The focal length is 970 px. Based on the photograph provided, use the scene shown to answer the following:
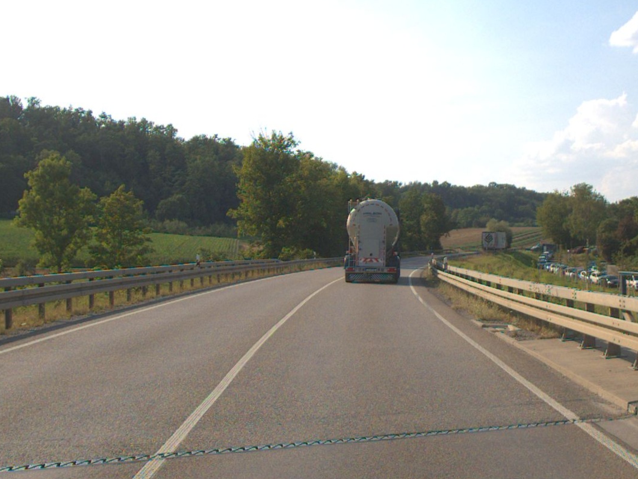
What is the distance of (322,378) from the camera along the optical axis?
12.0 m

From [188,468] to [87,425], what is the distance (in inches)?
78.8

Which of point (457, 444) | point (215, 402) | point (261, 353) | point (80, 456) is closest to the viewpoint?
point (80, 456)

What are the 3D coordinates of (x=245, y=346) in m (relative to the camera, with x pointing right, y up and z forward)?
(-1.16, -1.62, 15.49)

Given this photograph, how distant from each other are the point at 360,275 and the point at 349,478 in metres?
38.3

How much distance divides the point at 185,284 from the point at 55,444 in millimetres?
28991

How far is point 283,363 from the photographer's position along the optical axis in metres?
13.4

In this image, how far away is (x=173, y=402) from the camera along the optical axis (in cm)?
1002

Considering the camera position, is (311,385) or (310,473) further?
(311,385)

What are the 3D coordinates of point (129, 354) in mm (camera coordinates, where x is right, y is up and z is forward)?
(-2785, -1605, 14316)

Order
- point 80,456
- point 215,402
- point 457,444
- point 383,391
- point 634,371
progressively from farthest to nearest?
point 634,371, point 383,391, point 215,402, point 457,444, point 80,456

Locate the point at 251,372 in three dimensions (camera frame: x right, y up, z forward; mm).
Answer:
(-858, -1614, 12458)

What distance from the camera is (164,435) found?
8.21m

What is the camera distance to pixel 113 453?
24.8ft

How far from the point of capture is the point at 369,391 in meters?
10.9

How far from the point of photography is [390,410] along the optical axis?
9622 millimetres

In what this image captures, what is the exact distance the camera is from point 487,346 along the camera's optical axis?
16.1m

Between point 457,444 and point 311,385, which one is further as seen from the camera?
point 311,385

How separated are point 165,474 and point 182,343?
30.2 ft

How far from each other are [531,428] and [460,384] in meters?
3.00

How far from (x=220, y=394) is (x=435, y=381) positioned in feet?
9.07

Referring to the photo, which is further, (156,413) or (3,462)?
(156,413)

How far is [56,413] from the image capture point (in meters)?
9.27
